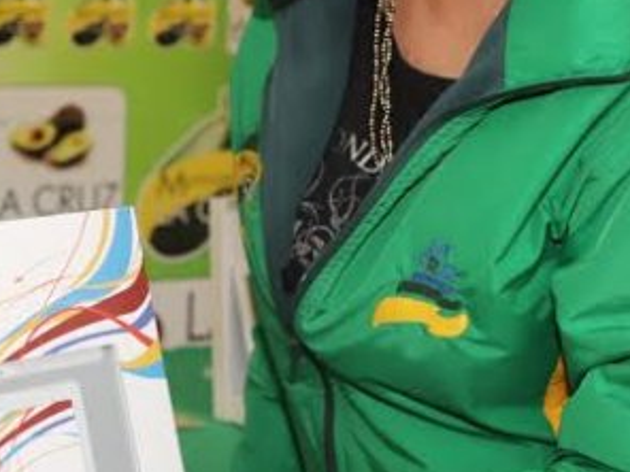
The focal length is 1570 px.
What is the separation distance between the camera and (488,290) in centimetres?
142

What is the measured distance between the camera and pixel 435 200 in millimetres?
1446

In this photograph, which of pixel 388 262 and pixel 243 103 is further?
pixel 243 103

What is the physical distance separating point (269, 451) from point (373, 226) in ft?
1.41

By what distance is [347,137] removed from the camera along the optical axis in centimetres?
166

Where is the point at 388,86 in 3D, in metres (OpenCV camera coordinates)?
(0.08, -0.16, 1.65)

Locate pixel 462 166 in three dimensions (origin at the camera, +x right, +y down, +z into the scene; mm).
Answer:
(132, -63, 1441)

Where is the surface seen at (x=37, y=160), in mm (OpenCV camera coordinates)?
(-462, -126, 2590)

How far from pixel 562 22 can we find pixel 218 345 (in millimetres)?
1432

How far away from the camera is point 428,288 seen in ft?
4.74

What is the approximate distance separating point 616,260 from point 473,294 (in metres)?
0.15

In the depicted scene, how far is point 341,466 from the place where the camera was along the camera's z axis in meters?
1.63

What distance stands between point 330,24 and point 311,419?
427 mm

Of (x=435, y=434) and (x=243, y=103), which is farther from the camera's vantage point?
(x=243, y=103)

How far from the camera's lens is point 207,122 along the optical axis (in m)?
2.77

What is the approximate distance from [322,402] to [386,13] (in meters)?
0.42

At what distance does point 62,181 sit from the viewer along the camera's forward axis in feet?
8.57

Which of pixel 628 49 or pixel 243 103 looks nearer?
pixel 628 49

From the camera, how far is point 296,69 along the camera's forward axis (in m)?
1.70

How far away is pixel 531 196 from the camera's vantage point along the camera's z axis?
1395 mm

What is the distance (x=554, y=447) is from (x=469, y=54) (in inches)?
15.6
